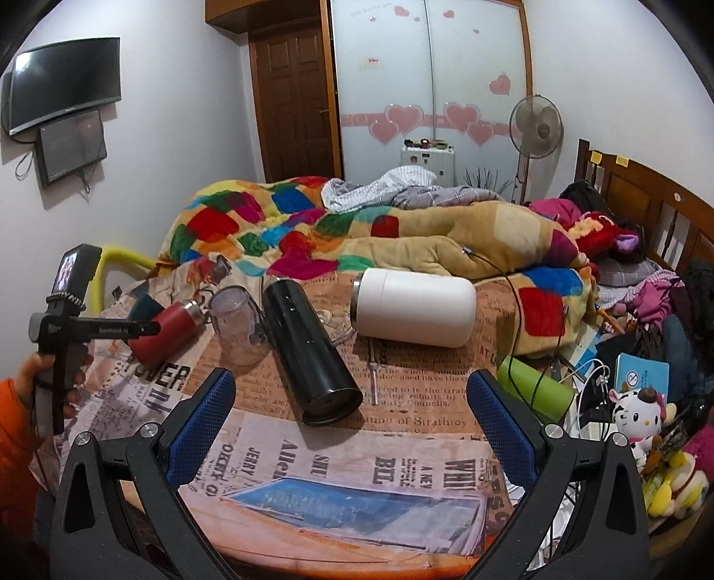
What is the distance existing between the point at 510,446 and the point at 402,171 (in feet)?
3.56

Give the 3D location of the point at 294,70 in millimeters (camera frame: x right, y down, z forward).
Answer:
(-530, -2209, 2014)

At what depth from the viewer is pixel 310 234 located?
79.8cm

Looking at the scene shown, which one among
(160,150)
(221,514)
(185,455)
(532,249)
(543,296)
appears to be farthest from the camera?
(160,150)

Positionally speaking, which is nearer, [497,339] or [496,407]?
[496,407]

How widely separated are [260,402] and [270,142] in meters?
2.90

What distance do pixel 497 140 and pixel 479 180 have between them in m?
0.38

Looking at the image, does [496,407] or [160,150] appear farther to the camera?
[160,150]

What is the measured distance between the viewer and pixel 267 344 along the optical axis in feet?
1.13

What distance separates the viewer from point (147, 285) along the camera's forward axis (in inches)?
28.49

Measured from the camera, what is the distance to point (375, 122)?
5.852ft

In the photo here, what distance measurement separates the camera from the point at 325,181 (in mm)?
1103

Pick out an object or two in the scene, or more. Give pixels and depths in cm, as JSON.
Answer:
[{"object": "black flask", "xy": [313, 353], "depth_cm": 26.6}, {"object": "white flask", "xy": [415, 312], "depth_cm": 29.0}, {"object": "multicoloured blanket", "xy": [313, 232], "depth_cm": 80.8}, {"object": "green bottle", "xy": [536, 388], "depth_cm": 37.5}]

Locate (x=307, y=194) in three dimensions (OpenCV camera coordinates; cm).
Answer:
(-16.3, -40.0, 104.1)

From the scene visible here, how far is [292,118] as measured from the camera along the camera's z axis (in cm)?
233.0

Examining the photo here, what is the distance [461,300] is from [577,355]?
0.52 m

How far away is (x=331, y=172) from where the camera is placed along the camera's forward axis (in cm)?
263.4

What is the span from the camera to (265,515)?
18.7cm
